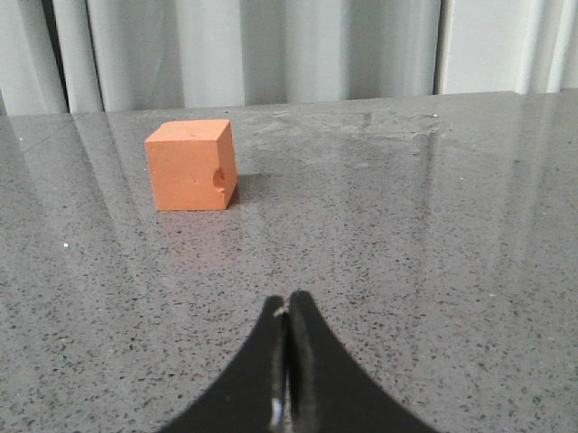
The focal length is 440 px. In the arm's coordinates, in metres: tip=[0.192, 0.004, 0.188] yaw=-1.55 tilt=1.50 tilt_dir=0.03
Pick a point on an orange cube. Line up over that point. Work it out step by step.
Orange cube: pixel (191, 164)
Spot straight below the gripper: below the image
Error right in the image ≈ -0.085 m
Error up in the image ≈ 0.247 m
Image right, in the arm's axes = (cos(yaw), sin(yaw)) = (cos(-1.55), sin(-1.55)) = (0.021, -1.000)
Image up, in the arm's axes = (-sin(yaw), cos(yaw)) = (1.000, 0.021)
Move = error right · image right + error up · image up = -0.085 · (0.021, -1.000) + 0.247 · (1.000, 0.021) = (0.245, 0.090) m
Goal = tip + move = (0.192, 0.004) + (0.245, 0.090) = (0.437, 0.094) m
Length of the move = √(0.245² + 0.090²) = 0.261 m
Lined up before the move (within 0.02 m)? 0.261 ≥ 0.02, so no
